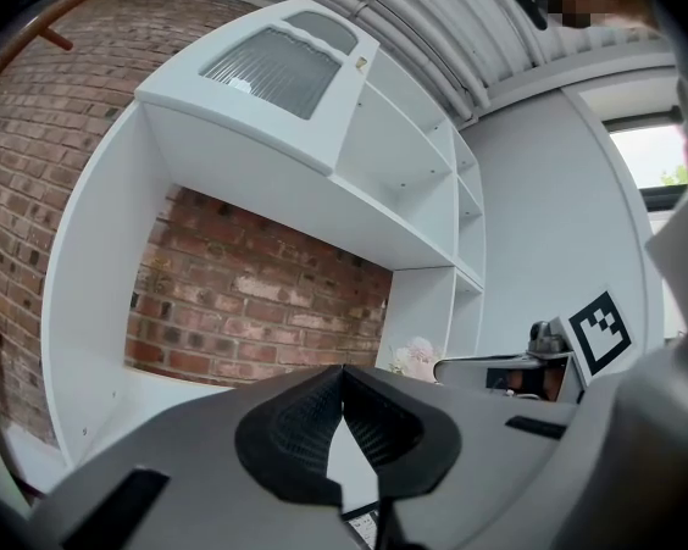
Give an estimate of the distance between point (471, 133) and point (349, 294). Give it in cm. 165.3 cm
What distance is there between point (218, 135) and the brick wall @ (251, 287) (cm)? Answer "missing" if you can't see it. 37.1 cm
